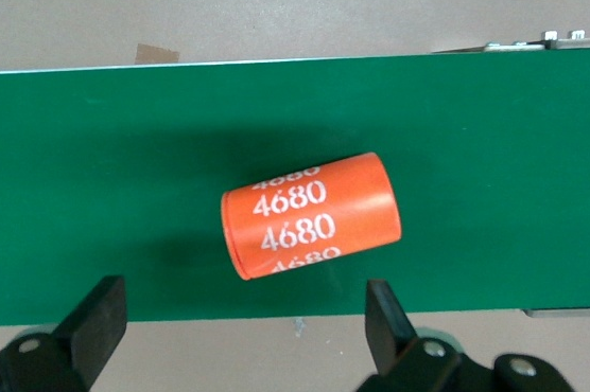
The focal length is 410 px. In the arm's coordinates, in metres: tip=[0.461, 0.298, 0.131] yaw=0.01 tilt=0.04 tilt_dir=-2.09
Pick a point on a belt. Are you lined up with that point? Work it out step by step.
Belt: at (310, 292)
Spot straight below the gripper: (252, 265)
Gap right in the picture ≈ 0.029 m
Gap up in the picture ≈ -0.037 m
Picture right, in the arm's axes = (cos(yaw), sin(yaw)) = (cos(0.01), sin(0.01)) = (1.000, 0.010)
Picture up, in the arm's axes = (-sin(yaw), cos(yaw)) = (-0.010, 1.000)
Move = gap right × picture right + gap up × picture up = 0.029 × (1.000, 0.010) + (-0.037) × (-0.010, 1.000) = (0.029, -0.037) m
Goal = tip + move = (0.461, 0.298) + (0.029, -0.037) = (0.490, 0.261) m
Length of the move = √(0.029² + (-0.037)²) = 0.047 m
Lined up (within 0.02 m)? 0.047 ≥ 0.02, so no
